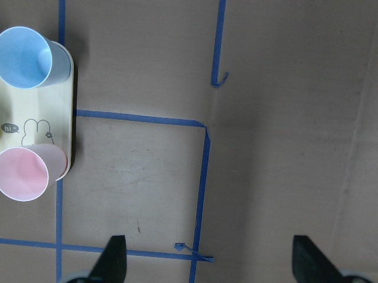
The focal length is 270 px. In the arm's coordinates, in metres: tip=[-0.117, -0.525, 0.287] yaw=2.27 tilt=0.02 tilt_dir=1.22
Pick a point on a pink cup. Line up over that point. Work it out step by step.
Pink cup: pixel (26, 173)
Where the gripper would land: (197, 153)
Error right in the picture ≈ -0.265 m
Error up in the picture ≈ -0.019 m
Picture right, in the arm's axes = (cos(yaw), sin(yaw)) = (cos(2.27), sin(2.27)) = (-0.644, 0.765)
Picture up, in the arm's axes = (-sin(yaw), cos(yaw)) = (-0.765, -0.644)
Move = error right × picture right + error up × picture up = -0.265 × (-0.644, 0.765) + (-0.019) × (-0.765, -0.644) = (0.185, -0.190) m
Target = tip + move = (-0.117, -0.525) + (0.185, -0.190) = (0.068, -0.715) m
Distance to move = √(0.185² + (-0.190)²) = 0.265 m
Lined up before moving (within 0.02 m)? 0.265 ≥ 0.02, so no
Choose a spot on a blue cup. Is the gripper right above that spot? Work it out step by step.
Blue cup: pixel (26, 56)
Where the gripper would land: (197, 153)
Error right in the picture ≈ -0.248 m
Error up in the picture ≈ 0.157 m
Picture right, in the arm's axes = (cos(yaw), sin(yaw)) = (cos(2.27), sin(2.27)) = (-0.644, 0.765)
Picture up, in the arm's axes = (-sin(yaw), cos(yaw)) = (-0.765, -0.644)
Move = error right × picture right + error up × picture up = -0.248 × (-0.644, 0.765) + 0.157 × (-0.765, -0.644) = (0.040, -0.291) m
Target = tip + move = (-0.117, -0.525) + (0.040, -0.291) = (-0.077, -0.816) m
Distance to move = √(0.040² + (-0.291)²) = 0.294 m
Lined up (within 0.02 m)? 0.294 ≥ 0.02, so no
